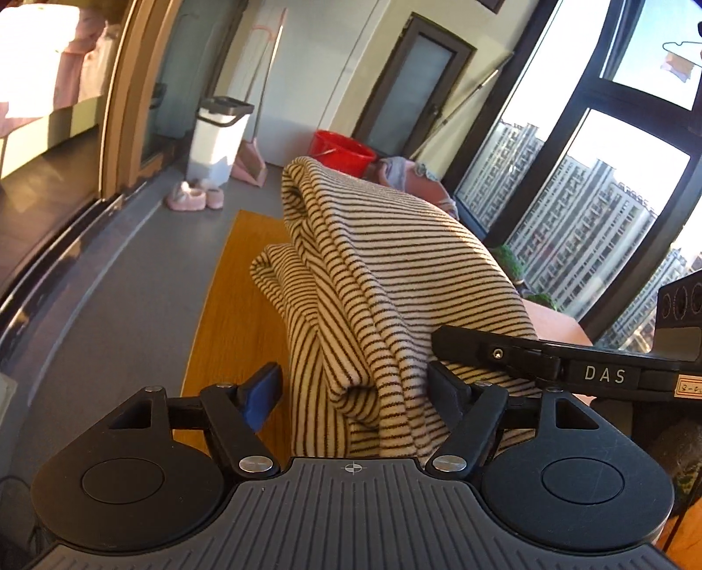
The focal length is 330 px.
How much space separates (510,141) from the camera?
4.911ft

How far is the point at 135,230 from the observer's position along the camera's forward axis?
905mm

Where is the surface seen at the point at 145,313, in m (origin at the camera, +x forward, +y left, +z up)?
(0.725, 0.532, -0.062)

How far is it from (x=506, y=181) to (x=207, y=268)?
1447 mm

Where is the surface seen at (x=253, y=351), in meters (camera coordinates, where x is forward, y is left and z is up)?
(0.186, 0.058, -0.037)

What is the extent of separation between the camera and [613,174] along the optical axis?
2.840 ft

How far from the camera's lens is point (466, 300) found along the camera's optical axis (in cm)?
16.8

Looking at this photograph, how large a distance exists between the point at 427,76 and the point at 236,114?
1127 millimetres

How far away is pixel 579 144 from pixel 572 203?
294 millimetres

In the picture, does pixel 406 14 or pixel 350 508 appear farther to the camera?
pixel 406 14

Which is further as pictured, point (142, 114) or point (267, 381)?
point (142, 114)

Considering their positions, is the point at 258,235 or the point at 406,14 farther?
the point at 406,14

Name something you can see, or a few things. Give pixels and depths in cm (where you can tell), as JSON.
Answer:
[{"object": "wooden desk", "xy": [233, 316], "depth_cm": 20.0}, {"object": "striped garment", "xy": [377, 281]}]

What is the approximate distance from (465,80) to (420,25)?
425mm

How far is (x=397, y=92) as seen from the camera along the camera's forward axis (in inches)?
63.88

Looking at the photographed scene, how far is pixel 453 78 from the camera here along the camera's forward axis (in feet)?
5.10

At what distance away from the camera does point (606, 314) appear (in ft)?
2.60

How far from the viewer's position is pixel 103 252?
775mm
